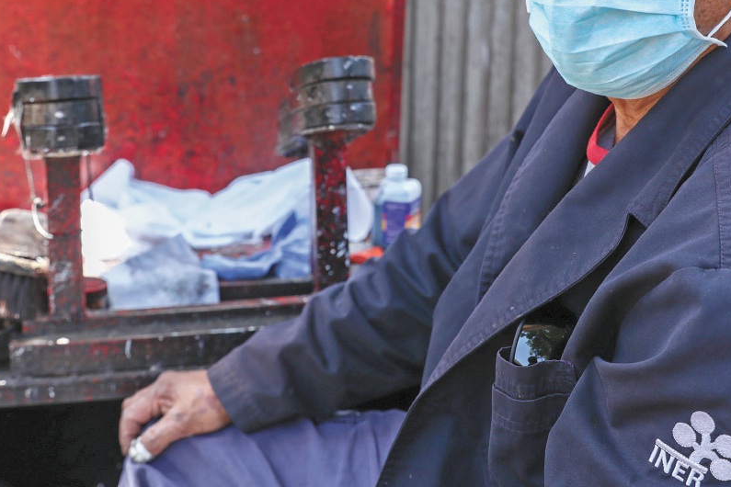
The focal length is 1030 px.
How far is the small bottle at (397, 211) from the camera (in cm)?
256.1
